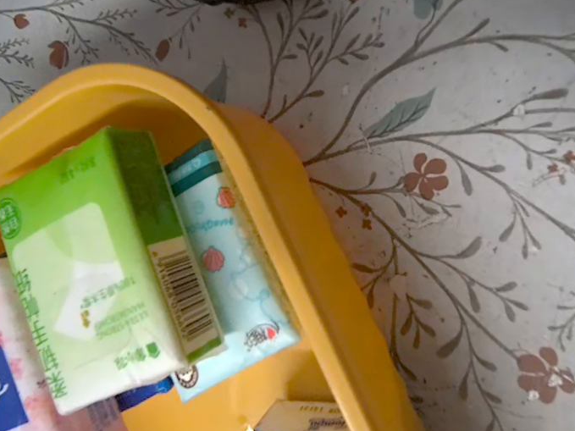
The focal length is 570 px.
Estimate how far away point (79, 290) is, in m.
0.181
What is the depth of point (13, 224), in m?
0.189
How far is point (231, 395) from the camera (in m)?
0.238
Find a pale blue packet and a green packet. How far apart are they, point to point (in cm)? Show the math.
Pale blue packet: pixel (242, 284), depth: about 20.1 cm
Green packet: pixel (107, 280), depth: about 17.8 cm
Difference in the image plane: about 3.7 cm
Depth difference = 20.1 - 17.8 = 2.3 cm
Straight-line distance = sqrt(difference in the image plane^2 + depth difference^2) = sqrt(3.7^2 + 2.3^2) = 4.4 cm
